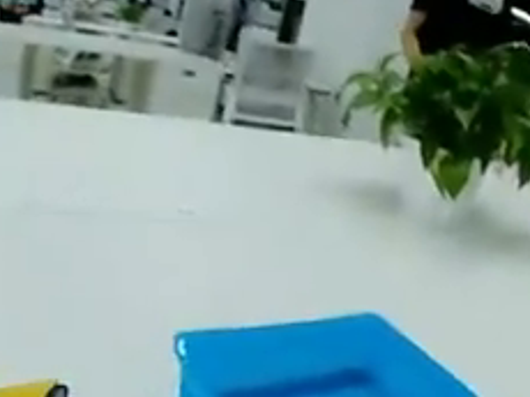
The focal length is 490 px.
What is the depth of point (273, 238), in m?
0.606
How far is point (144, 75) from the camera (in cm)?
284.2
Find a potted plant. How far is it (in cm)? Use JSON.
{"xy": [478, 111], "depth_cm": 73.7}
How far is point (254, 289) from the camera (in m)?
0.467
